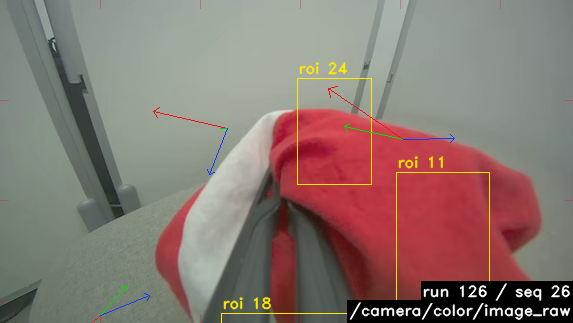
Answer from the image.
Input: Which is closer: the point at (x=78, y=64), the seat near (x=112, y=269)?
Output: the seat near (x=112, y=269)
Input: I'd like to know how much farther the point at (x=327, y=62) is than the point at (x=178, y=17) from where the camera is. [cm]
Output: about 42.5 cm
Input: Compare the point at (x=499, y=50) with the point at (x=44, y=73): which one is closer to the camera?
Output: the point at (x=44, y=73)
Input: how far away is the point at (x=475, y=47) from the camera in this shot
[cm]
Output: about 72.4 cm
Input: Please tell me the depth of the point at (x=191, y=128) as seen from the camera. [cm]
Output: about 58.8 cm
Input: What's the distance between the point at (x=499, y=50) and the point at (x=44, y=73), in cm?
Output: about 119.5 cm
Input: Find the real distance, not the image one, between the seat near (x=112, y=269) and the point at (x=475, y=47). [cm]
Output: about 111.5 cm
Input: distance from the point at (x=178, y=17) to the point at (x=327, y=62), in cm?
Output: about 59.1 cm
